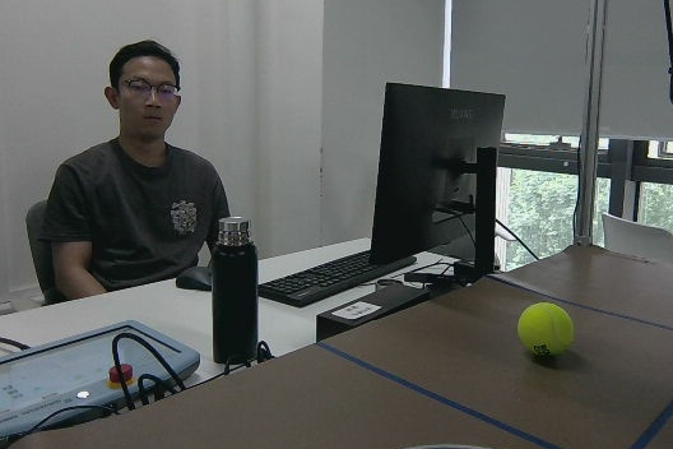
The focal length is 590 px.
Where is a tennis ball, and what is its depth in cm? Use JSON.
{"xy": [544, 325], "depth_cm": 73.6}
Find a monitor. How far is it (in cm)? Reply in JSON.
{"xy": [435, 128], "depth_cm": 112.0}
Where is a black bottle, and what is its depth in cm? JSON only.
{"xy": [233, 255], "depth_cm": 91.0}
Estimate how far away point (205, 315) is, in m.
1.131
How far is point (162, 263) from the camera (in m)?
1.611
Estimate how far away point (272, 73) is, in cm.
259.5
